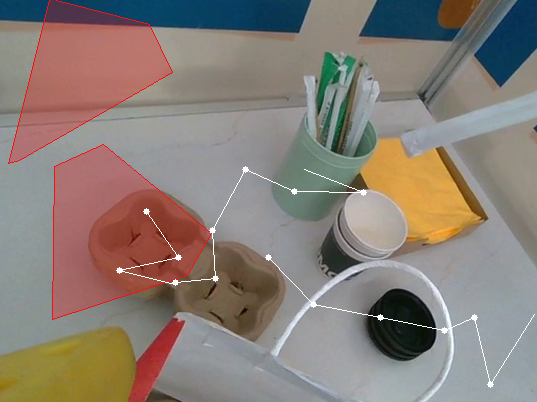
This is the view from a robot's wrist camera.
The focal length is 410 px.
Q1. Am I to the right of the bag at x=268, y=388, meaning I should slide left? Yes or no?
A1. Yes

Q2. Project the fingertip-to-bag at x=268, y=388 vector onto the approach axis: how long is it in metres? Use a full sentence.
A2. Looking down the gripper's axis, the fingertips are behind the bag at x=268, y=388 by 0.144m.

